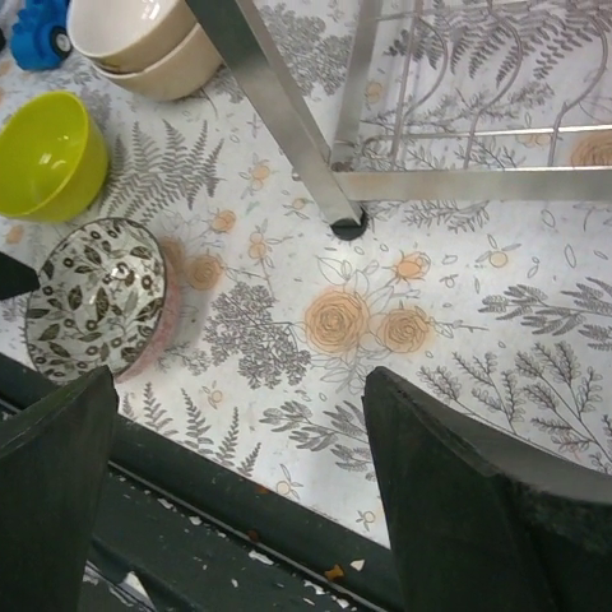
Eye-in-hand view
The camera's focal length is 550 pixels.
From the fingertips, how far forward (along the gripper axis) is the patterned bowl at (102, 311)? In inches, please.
~7.1 inches.

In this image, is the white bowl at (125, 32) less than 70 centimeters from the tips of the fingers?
Yes.

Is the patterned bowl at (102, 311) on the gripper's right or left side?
Left.

